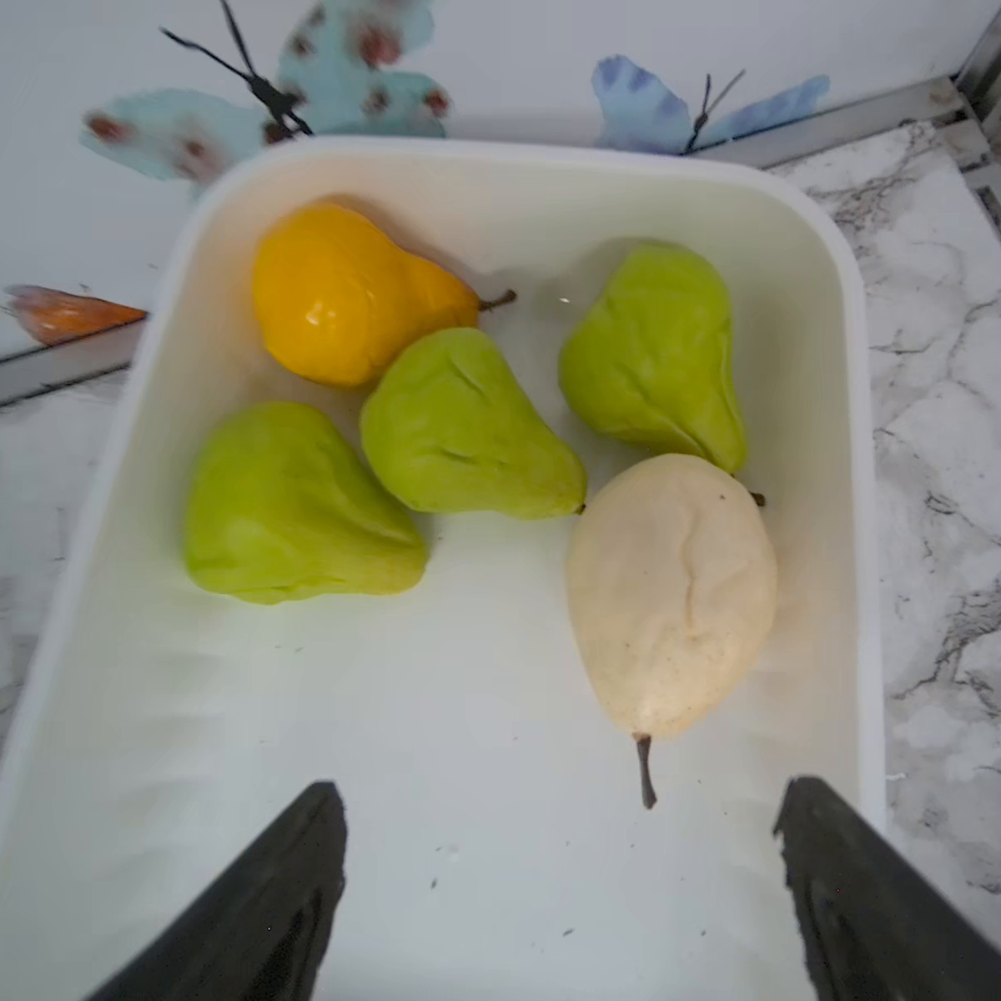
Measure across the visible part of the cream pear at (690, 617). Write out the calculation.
True size ≈ 6.7 cm
Opposite edges: (581, 658), (777, 586)
Size in pixels = √((777 − 581)² + (658 − 586)²) = 209 px
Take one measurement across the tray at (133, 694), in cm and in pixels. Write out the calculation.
True size ≈ 25.2 cm
Opposite edges: (64, 570), (877, 570)
Size in pixels = 877 − 64 = 813 px
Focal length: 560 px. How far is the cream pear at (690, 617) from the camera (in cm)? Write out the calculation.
Distance from the camera = focal length × true size ÷ size in pixels = 560 × 6.7 ÷ 209 = 18.0 cm
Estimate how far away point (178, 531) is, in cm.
20.8
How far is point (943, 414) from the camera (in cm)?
25.1
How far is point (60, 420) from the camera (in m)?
0.267
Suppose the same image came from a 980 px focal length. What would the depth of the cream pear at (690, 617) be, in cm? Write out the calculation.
Distance from the camera = focal length × true size ÷ size in pixels = 980 × 6.7 ÷ 209 = 31.4 cm
